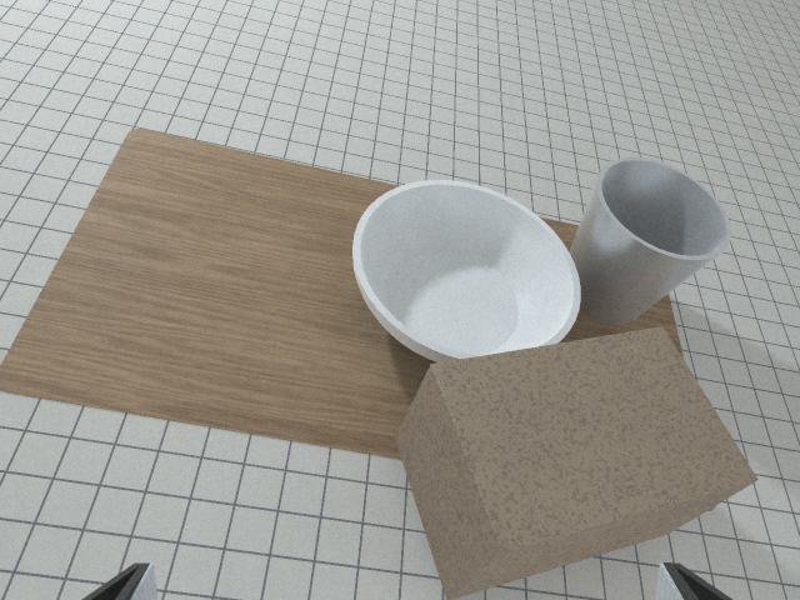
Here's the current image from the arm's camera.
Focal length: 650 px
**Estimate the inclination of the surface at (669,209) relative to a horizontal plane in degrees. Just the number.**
81

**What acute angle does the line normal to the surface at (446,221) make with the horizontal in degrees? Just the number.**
39

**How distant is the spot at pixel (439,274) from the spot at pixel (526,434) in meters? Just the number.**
0.155

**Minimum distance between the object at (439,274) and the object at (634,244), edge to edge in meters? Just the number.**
0.011

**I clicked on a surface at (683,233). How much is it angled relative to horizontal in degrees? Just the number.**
81

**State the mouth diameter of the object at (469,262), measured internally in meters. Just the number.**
0.125

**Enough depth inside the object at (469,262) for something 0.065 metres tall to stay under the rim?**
no

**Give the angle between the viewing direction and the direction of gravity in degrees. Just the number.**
39

